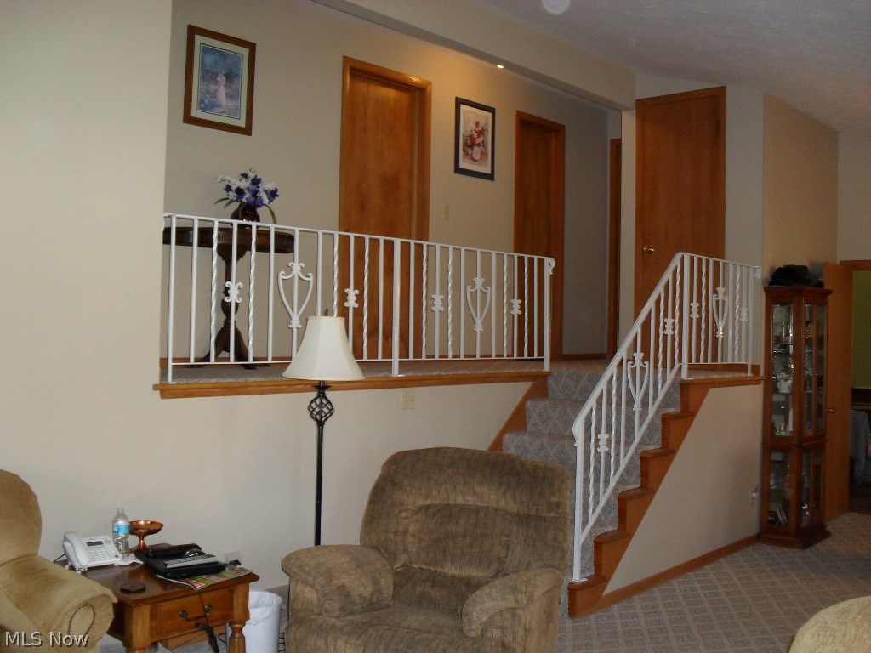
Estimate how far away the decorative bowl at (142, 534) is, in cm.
364.0
